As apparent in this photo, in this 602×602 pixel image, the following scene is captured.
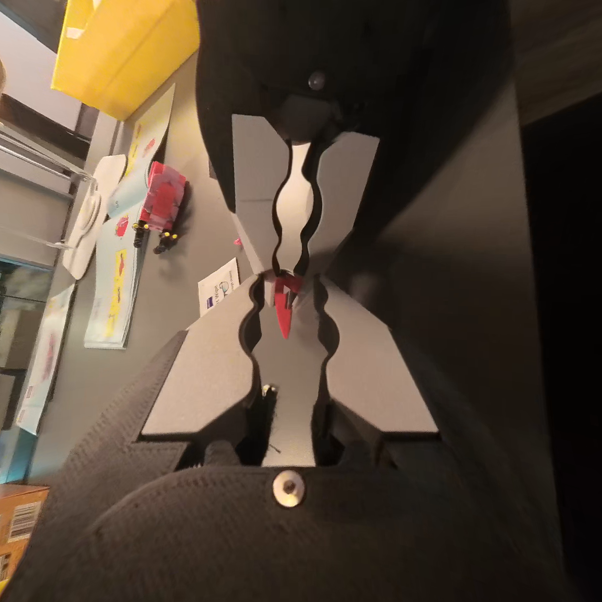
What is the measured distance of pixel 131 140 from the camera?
0.459 metres

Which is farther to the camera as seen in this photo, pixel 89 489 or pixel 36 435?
pixel 36 435

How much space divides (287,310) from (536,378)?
109 millimetres

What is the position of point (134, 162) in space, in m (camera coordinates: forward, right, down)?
(0.423, -0.265, -0.219)

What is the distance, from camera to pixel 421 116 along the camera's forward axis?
6.39 inches

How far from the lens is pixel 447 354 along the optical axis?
4.99 inches

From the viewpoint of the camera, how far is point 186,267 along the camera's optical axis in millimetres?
269

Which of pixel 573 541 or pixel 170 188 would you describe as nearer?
pixel 573 541

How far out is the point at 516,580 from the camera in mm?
41

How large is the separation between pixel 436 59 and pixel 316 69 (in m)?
0.111

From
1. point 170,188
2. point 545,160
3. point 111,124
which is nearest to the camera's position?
point 545,160

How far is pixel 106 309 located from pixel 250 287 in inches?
13.14

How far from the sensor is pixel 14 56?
3137 mm

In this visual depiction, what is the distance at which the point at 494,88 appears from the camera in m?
0.143

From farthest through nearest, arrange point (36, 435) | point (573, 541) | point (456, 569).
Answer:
point (36, 435) > point (573, 541) > point (456, 569)

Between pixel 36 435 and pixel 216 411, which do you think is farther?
pixel 36 435

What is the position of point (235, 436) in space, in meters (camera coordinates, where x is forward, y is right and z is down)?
(0.069, -0.017, 0.035)

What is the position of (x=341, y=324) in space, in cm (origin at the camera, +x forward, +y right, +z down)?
(9.8, 1.5, 0.9)

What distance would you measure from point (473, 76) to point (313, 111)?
0.095 m

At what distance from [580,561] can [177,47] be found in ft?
1.896

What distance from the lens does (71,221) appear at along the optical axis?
0.570 meters

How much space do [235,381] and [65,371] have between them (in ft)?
1.547

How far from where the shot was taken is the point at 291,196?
20.8 centimetres
